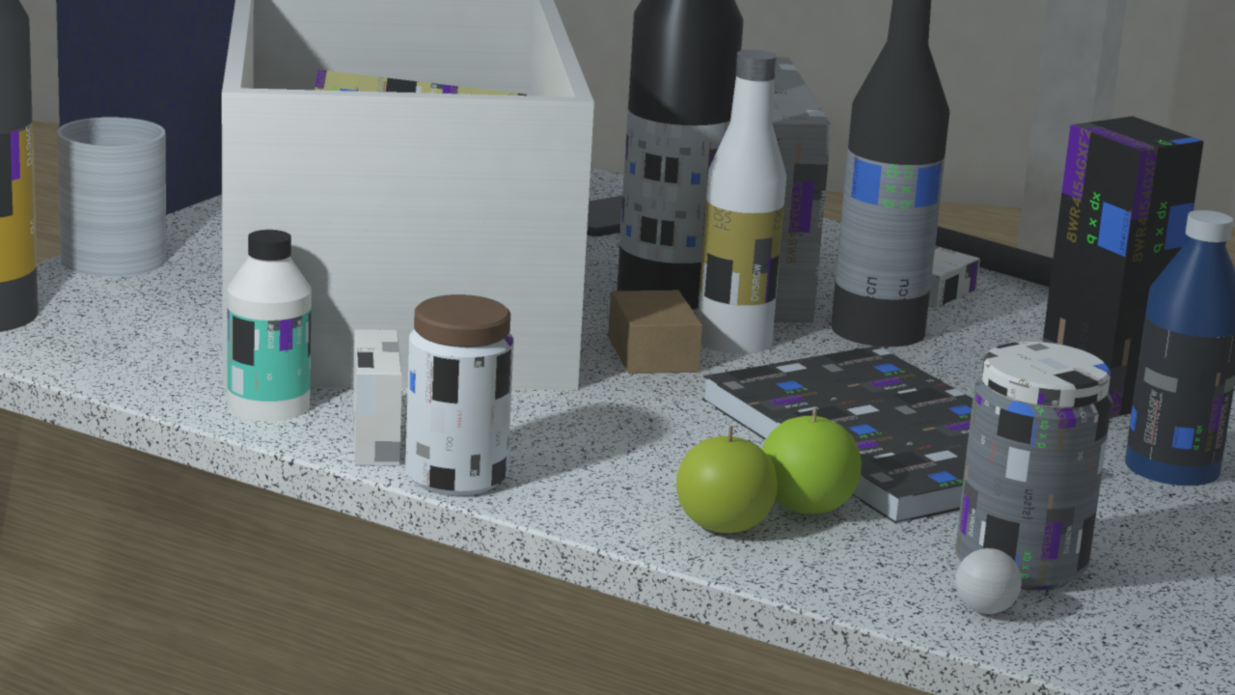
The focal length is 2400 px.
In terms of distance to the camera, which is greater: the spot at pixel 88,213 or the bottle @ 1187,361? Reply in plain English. The spot at pixel 88,213 is the farther one.
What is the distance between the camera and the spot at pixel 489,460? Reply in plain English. 1.58 meters or so.
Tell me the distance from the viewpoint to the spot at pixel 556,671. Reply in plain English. It's 2.86 meters away.
